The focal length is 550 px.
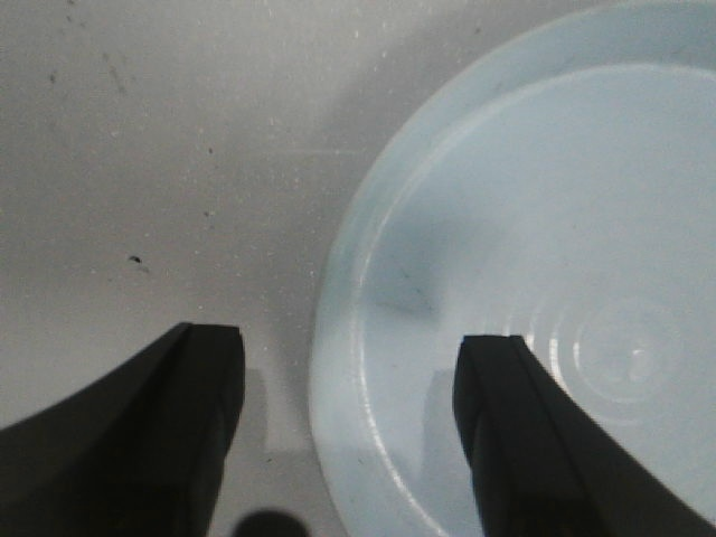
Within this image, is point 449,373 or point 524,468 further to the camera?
point 449,373

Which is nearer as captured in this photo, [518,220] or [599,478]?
[599,478]

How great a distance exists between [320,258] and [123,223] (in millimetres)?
54

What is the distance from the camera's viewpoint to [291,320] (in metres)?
0.153

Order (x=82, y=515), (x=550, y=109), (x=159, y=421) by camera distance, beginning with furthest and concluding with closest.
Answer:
(x=550, y=109)
(x=159, y=421)
(x=82, y=515)

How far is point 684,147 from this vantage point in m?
0.151

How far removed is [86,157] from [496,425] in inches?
4.82

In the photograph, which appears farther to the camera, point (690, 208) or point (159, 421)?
point (690, 208)

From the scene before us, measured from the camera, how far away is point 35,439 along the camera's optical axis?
71mm

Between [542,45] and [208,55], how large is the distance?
0.287ft

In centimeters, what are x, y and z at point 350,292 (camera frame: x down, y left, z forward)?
(1.4, 0.2, 15.2)

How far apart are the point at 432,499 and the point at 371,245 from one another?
0.076 metres

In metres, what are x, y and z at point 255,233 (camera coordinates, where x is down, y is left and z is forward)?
(-0.003, 0.028, 0.150)

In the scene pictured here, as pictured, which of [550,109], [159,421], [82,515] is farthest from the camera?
[550,109]

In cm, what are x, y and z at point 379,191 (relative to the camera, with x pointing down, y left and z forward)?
(-1.4, -0.6, 14.9)

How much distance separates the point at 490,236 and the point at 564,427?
7.3 centimetres

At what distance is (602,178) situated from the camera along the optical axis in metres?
0.150

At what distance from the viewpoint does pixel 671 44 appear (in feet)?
0.480

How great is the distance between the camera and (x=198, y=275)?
0.151 meters

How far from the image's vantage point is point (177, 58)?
14.5 cm

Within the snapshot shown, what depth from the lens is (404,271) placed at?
151 mm

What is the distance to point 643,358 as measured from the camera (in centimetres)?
15.6
